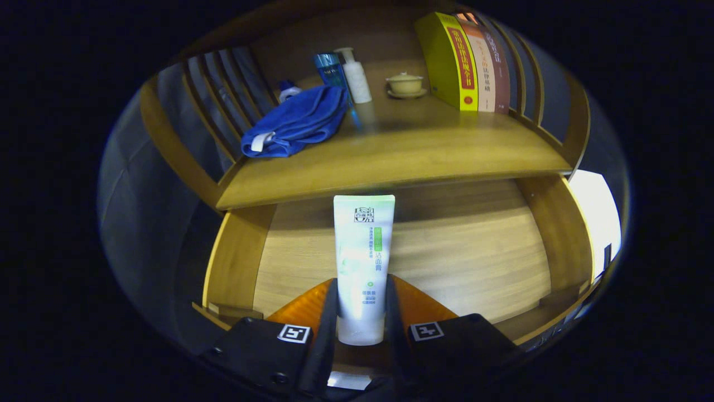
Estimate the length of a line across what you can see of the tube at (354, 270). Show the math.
True size ≈ 3.3 cm
Endpoints: (337, 270), (387, 270)
Size in pixels = 387 - 337 = 50 px
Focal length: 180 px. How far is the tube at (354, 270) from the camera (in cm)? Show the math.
Distance = focal length × true size / size in pixels = 180 × 3.3 / 50 = 11.9 cm
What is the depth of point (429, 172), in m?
0.171
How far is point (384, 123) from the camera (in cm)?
26.2
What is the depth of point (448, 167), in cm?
16.9
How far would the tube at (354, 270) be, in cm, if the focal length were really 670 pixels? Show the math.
Distance = focal length × true size / size in pixels = 670 × 3.3 / 50 = 44.2 cm
